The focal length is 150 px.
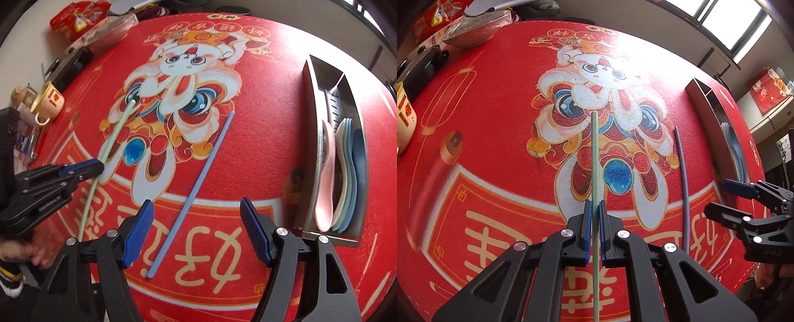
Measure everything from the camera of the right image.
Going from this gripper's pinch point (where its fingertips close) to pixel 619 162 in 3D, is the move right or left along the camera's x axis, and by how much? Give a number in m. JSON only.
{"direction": "right", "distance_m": 0.028}

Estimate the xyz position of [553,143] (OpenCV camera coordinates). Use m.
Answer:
(-0.043, -0.023, 0.159)

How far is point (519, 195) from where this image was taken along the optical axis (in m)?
0.130

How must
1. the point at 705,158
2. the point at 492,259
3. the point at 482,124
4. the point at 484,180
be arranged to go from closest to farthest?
the point at 492,259 → the point at 484,180 → the point at 482,124 → the point at 705,158

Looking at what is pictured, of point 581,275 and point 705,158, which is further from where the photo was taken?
point 705,158

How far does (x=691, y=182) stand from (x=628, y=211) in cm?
11.3

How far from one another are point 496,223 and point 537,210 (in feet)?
0.144

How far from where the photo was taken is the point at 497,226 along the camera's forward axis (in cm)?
11.4

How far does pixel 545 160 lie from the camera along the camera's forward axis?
15.0 centimetres

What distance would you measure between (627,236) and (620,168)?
0.098 metres

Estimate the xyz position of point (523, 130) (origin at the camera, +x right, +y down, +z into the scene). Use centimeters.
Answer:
(-8.0, -3.9, 15.6)

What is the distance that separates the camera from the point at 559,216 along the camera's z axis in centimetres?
13.3

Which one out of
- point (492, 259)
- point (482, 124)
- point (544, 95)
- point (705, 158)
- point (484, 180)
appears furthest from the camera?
point (705, 158)

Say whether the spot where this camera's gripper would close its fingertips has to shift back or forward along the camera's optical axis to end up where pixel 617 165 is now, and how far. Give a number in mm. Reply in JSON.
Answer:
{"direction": "forward", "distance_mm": 38}

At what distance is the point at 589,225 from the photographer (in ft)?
0.293

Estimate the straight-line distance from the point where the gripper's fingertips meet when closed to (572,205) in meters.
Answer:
0.023

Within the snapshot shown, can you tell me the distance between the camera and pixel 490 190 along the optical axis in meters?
0.124

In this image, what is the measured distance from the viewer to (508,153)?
0.142m

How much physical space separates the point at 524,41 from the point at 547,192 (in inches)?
13.20

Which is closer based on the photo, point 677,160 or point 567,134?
point 567,134

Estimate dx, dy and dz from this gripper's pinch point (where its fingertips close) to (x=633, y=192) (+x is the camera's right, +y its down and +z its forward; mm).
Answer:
(42, -5, 29)

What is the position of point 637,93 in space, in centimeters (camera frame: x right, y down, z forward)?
(7.2, -11.9, 22.9)

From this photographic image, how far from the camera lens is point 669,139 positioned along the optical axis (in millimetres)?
207

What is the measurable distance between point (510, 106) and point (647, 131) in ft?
0.612

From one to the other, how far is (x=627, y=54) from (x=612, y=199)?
1.108 feet

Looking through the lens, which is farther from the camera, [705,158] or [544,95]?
[705,158]

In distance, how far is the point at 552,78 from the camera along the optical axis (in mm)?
198
